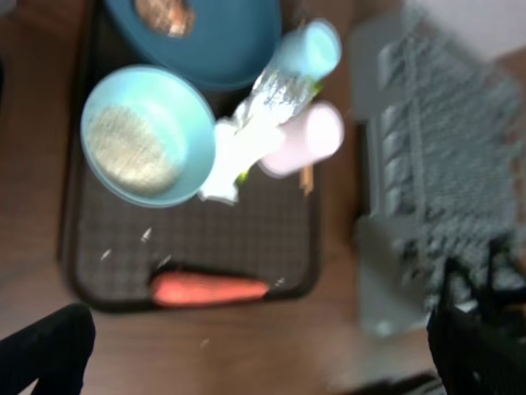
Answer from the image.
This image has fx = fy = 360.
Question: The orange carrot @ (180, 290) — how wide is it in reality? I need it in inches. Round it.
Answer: 1 inch

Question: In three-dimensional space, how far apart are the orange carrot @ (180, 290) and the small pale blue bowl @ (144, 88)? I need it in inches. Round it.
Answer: 7 inches

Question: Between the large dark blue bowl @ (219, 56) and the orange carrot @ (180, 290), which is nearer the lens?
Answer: the orange carrot

